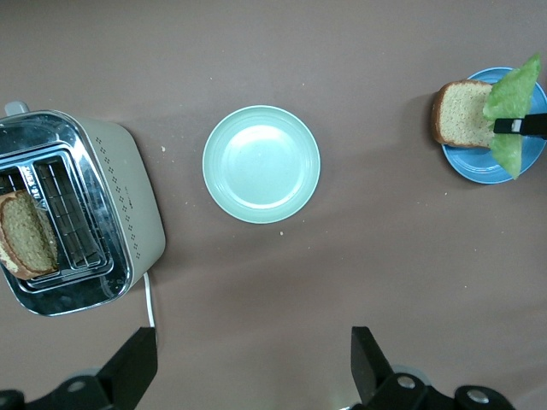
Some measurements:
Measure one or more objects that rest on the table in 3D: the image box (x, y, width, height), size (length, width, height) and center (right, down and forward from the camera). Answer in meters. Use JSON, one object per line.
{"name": "blue plate", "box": [203, 106, 118, 118], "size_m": [0.195, 0.193, 0.018], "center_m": [-0.020, -0.067, 0.576]}

